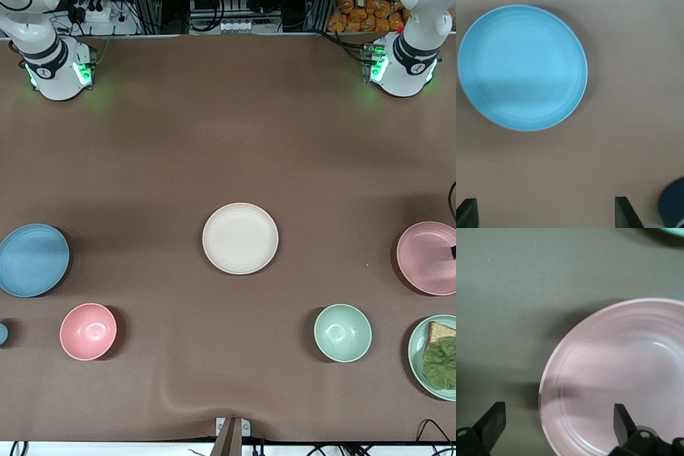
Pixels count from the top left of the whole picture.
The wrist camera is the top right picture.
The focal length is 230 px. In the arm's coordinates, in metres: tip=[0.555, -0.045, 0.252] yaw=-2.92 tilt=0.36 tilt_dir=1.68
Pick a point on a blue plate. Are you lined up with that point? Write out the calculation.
Blue plate: at (522, 66)
Spot straight below the gripper: (560, 82)
Gap right in the picture ≈ -0.061 m
Gap up in the picture ≈ 0.027 m
Picture right, in the arm's axes = (cos(yaw), sin(yaw)) = (cos(-2.92), sin(-2.92)) = (-0.976, -0.220)
Picture up, in the arm's axes = (-sin(yaw), cos(yaw)) = (0.220, -0.976)
Move = gap right × picture right + gap up × picture up = -0.061 × (-0.976, -0.220) + 0.027 × (0.220, -0.976) = (0.065, -0.013) m
Goal = tip + move = (0.555, -0.045) + (0.065, -0.013) = (0.620, -0.058) m
Distance to move = √(0.065² + (-0.013)²) = 0.066 m
Lined up (within 0.02 m)? 0.066 ≥ 0.02, so no
